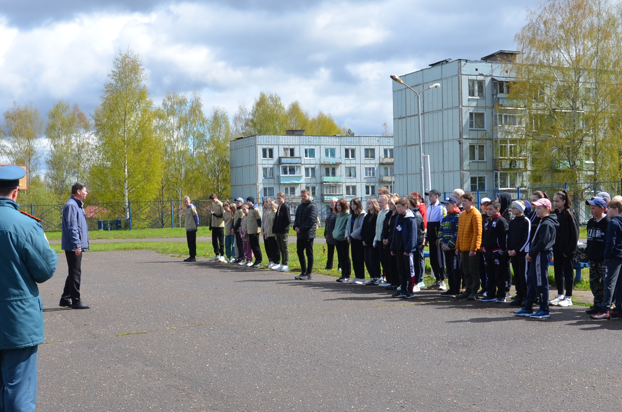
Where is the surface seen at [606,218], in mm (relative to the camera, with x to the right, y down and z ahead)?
(4406, 196, 10847)

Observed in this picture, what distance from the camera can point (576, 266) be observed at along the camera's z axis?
13422 millimetres

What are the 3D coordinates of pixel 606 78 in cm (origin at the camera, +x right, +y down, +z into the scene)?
(1673, -721, 4173)

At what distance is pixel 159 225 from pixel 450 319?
127 ft

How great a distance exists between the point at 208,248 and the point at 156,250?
6.34ft

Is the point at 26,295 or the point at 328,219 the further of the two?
the point at 328,219

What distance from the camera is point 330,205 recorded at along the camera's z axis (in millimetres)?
19961

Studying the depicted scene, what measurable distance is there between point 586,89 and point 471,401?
132 feet

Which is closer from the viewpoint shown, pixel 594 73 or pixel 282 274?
pixel 282 274

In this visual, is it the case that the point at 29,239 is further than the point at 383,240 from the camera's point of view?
No

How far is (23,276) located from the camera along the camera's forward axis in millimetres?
4749

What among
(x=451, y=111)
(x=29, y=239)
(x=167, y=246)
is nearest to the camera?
(x=29, y=239)

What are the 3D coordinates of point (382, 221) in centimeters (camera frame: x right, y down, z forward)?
(144, 31, 1455)

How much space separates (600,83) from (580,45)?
2.49 m

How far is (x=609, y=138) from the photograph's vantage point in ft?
134

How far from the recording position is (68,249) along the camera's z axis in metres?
12.1

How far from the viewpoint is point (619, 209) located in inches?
423

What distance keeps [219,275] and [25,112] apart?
5964cm

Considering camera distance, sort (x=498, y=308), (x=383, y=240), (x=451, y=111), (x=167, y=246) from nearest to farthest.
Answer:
(x=498, y=308), (x=383, y=240), (x=167, y=246), (x=451, y=111)

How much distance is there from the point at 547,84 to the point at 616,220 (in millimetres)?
34388

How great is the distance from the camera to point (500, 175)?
62149 mm

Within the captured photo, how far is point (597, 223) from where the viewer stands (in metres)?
10.9

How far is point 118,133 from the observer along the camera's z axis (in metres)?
54.3
